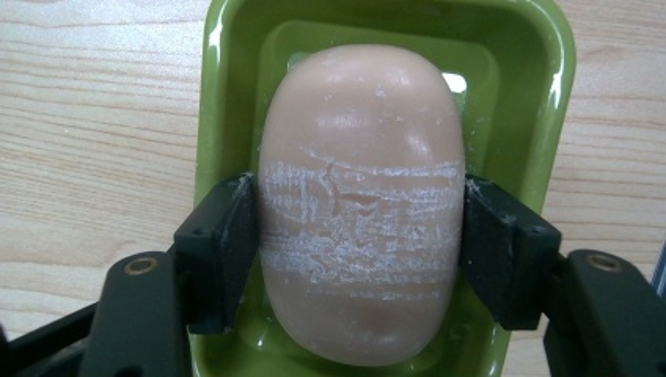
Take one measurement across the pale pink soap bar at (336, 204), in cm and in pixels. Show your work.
True size ≈ 4.8 cm
Edges: (259, 204), (462, 204)
Size in the image = 462 - 259 = 203 px
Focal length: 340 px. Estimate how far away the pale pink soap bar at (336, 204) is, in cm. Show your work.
Depth = focal length · true size / size in the image = 340 · 4.8 / 203 = 8.0 cm
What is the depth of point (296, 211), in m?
0.08
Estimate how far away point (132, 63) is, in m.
0.12
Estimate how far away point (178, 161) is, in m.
0.12
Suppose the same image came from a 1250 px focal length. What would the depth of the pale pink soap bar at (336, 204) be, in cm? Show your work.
Depth = focal length · true size / size in the image = 1250 · 4.8 / 203 = 29.6 cm
